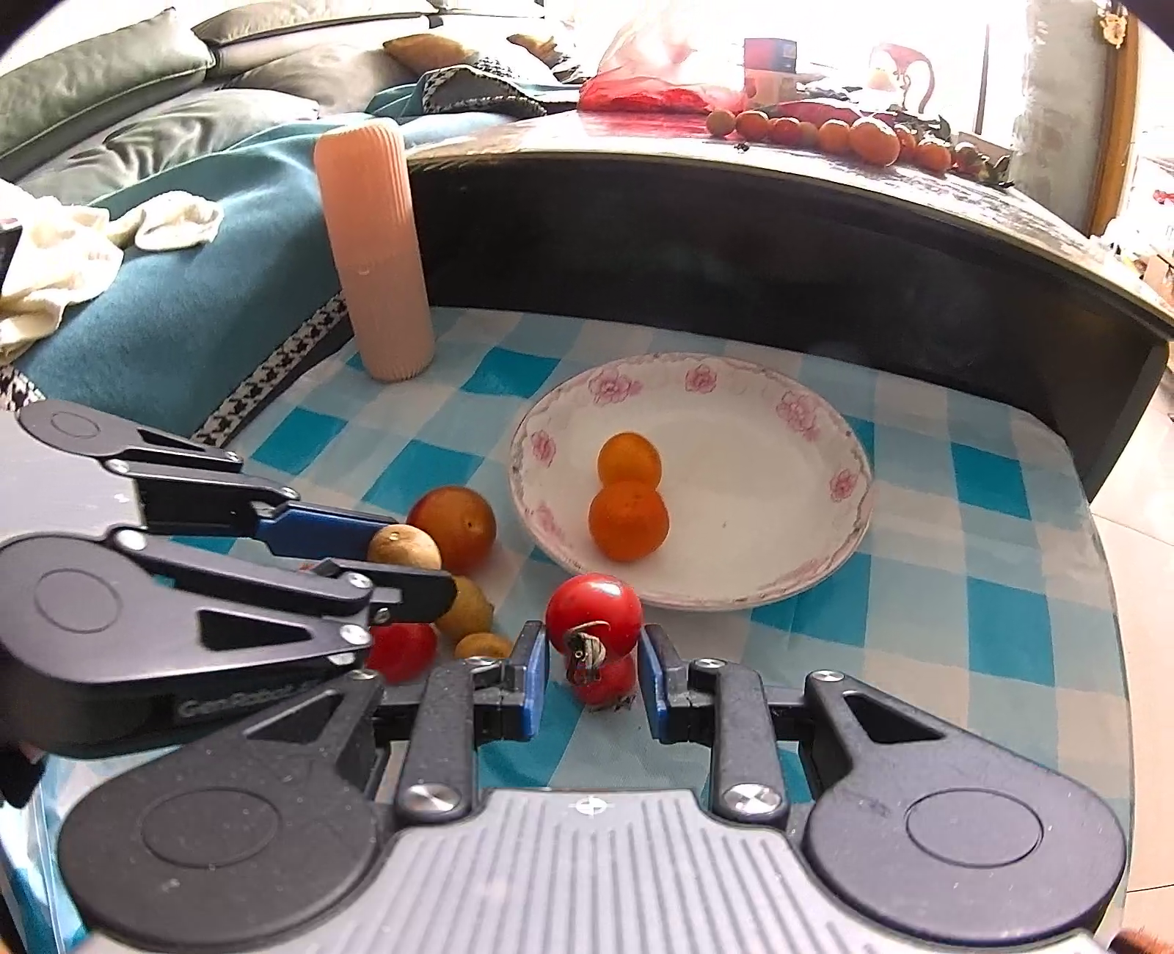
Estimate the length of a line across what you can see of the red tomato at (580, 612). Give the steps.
Real span: about 2.5 cm
Edge pixels: (546, 609), (642, 619)
Span in pixels = sqrt((642 - 546)^2 + (619 - 609)^2) = 97 px
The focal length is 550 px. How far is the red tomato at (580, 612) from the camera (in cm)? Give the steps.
Distance from the camera = focal length * real span / span in pixels = 550 * 2.5 / 97 = 14.2 cm
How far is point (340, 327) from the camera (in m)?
0.41
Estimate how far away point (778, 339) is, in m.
0.36
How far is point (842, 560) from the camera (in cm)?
21.0
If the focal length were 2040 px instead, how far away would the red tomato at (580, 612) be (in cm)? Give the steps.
Distance from the camera = focal length * real span / span in pixels = 2040 * 2.5 / 97 = 52.6 cm
